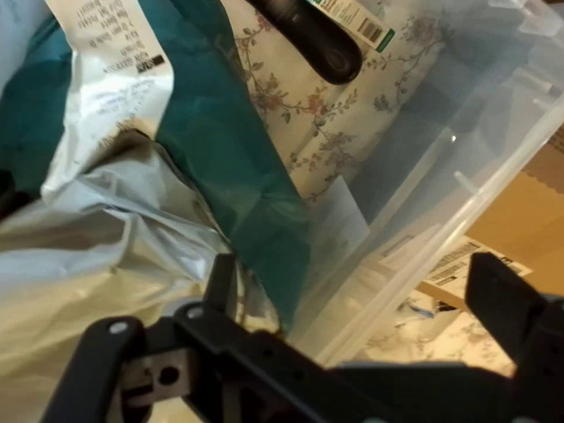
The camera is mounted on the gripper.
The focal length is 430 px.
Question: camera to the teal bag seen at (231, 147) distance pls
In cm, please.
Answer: 27.8 centimeters

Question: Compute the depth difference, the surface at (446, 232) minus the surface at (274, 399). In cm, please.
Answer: 26.2 centimeters

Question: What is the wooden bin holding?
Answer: The bin is clear plastic, not wooden, and it holds teal and silvery-white bags.

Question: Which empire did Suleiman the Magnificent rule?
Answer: The Ottoman Empire

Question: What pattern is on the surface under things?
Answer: A floral print

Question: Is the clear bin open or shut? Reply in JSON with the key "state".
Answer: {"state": "open"}

